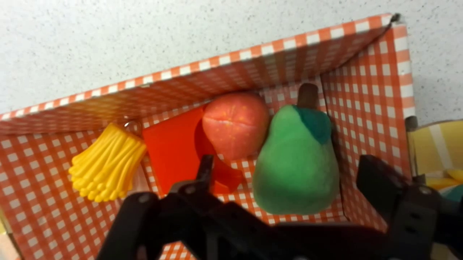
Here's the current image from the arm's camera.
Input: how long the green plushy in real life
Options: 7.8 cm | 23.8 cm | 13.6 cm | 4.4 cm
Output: 7.8 cm
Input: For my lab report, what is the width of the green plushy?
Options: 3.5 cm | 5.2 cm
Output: 5.2 cm
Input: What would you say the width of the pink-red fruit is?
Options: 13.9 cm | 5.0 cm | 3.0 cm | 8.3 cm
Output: 5.0 cm
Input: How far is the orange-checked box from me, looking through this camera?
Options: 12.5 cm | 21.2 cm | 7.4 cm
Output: 12.5 cm
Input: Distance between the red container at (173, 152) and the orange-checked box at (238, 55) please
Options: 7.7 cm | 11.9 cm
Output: 11.9 cm
